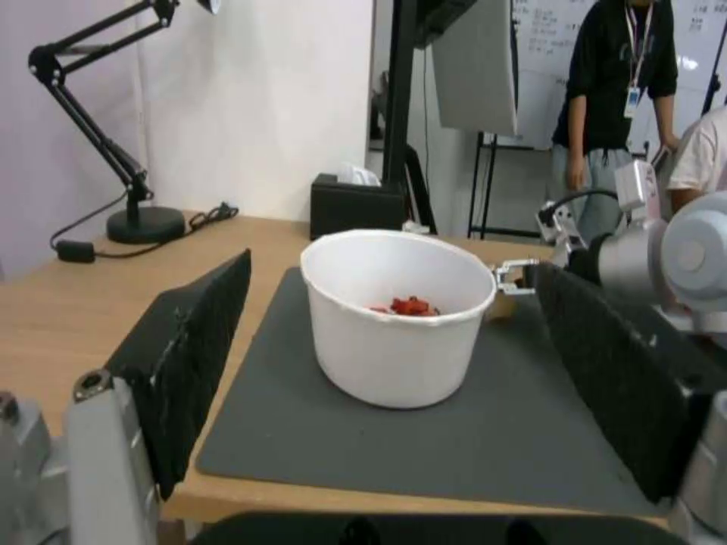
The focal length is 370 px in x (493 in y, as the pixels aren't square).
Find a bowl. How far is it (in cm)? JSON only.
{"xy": [397, 318], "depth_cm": 33.8}
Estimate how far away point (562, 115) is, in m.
2.176
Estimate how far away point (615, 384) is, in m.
0.098
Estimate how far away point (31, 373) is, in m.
0.395
